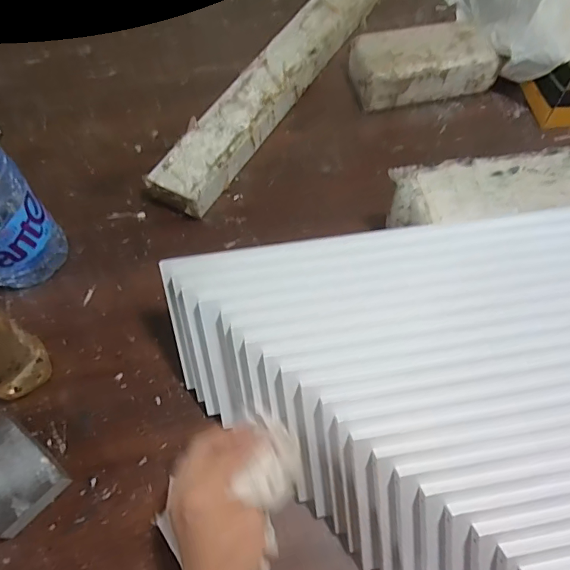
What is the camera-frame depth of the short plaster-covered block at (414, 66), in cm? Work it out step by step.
Edge pixels: (349, 76), (495, 51)
True size across the line of sight ≈ 22.9 cm
Size in the image = √((495 − 349)² + (76 − 51)²) = 148 px
Focal length ≈ 450 px
Distance from the camera = focal length × true size ÷ size in the image = 450 × 22.9 ÷ 148 = 69.6 cm
